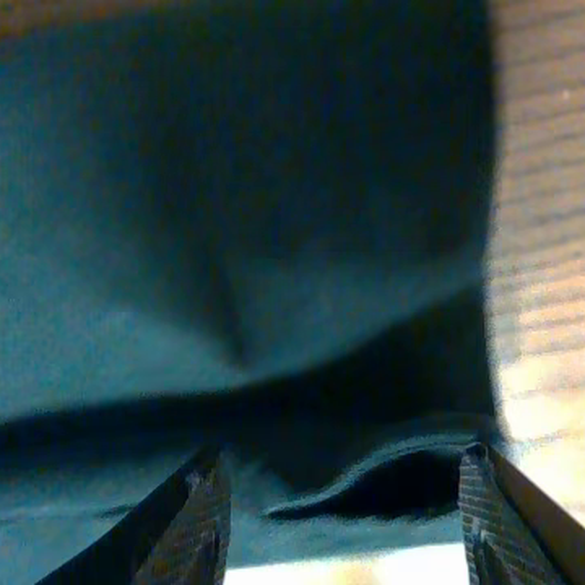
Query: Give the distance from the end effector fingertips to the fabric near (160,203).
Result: That's about 6.3cm.
